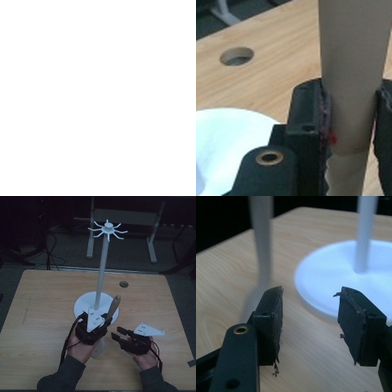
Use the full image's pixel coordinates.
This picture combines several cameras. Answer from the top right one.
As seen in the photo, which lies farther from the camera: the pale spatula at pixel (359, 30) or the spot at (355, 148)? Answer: Probably the spot at (355, 148).
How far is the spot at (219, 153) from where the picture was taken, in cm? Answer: Around 32.8 cm.
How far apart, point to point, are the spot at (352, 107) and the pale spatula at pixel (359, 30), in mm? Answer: I'd say 23 mm.
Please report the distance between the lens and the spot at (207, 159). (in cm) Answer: I'd say 32.4 cm.
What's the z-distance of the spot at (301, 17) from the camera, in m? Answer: It's about 0.553 m away.
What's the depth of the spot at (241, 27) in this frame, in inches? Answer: 21.4 in from the camera.
